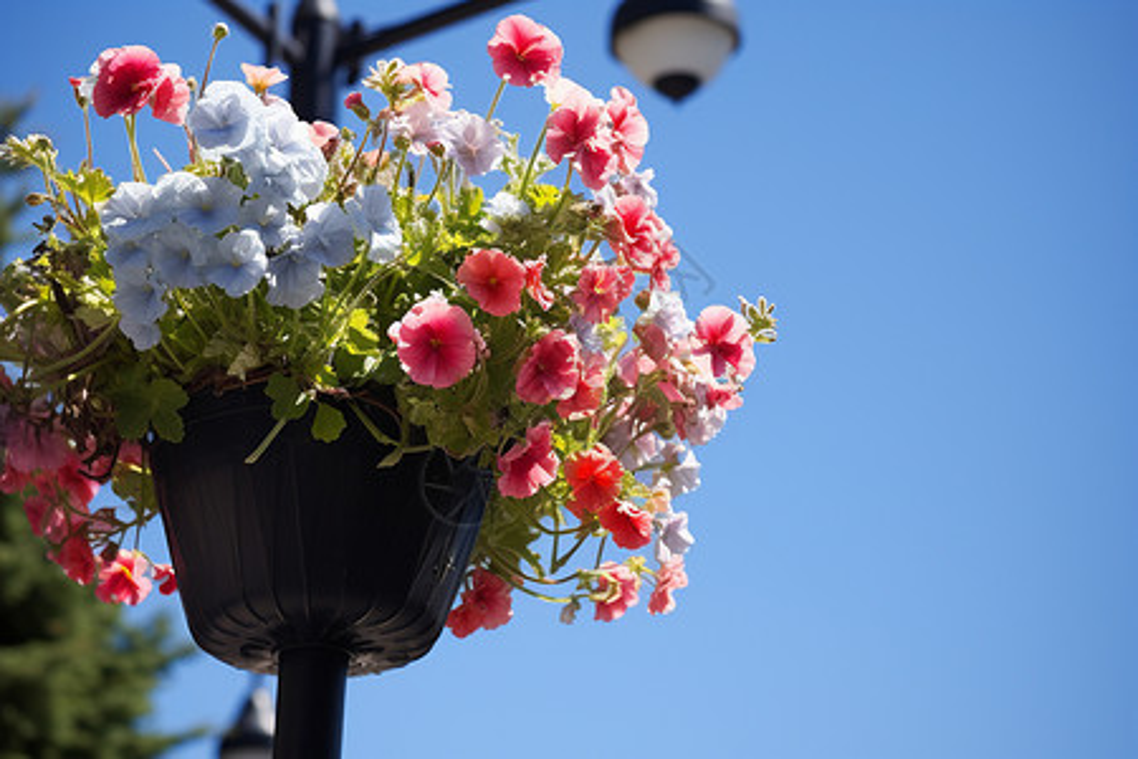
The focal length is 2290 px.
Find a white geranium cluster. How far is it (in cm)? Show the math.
Location: (238, 216)
Edge pixels: (107, 259), (380, 185)
Apparent size = sqrt((380 - 107)^2 + (259 - 185)^2) = 283 px
Real size ≈ 23.0 cm
Depth = focal length * real size / apparent size = 2290 * 23.0 / 283 = 186.1 cm
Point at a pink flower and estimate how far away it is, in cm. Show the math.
Location: (436, 342)
Edge pixels: (405, 314), (469, 373)
Apparent size = sqrt((469 - 405)^2 + (373 - 314)^2) = 87 px
Real size ≈ 7.0 cm
Depth = focal length * real size / apparent size = 2290 * 7.0 / 87 = 184.3 cm
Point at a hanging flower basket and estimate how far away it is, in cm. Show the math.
Location: (312, 535)
Edge pixels: (158, 492), (461, 578)
Apparent size = sqrt((461 - 158)^2 + (578 - 492)^2) = 315 px
Real size ≈ 26.6 cm
Depth = focal length * real size / apparent size = 2290 * 26.6 / 315 = 193.4 cm
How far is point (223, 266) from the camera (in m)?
1.842
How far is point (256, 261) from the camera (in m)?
1.834
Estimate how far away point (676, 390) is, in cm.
205.0
